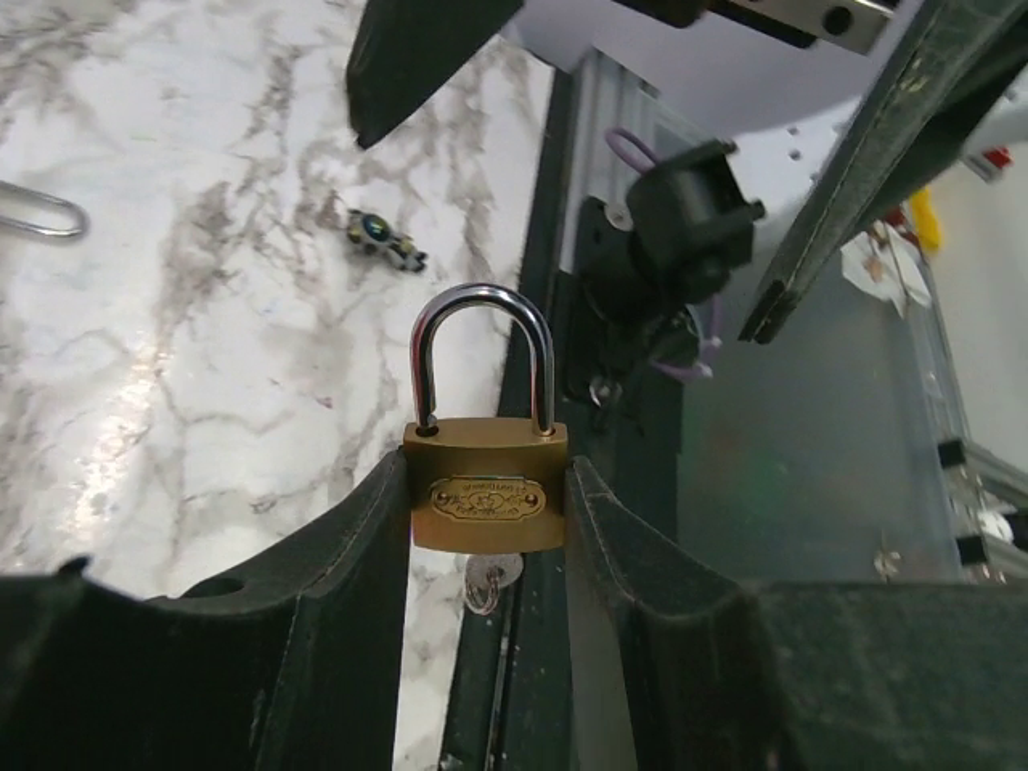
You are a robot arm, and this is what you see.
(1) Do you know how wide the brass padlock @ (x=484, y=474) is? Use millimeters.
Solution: Around 30 millimeters across.
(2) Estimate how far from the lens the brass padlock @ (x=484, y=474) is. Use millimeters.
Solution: About 140 millimeters from the camera.
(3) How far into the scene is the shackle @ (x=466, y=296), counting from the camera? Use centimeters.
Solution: I'd say 13.0 centimeters.
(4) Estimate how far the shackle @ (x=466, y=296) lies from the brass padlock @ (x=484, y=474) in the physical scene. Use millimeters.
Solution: About 39 millimeters, straight-line.
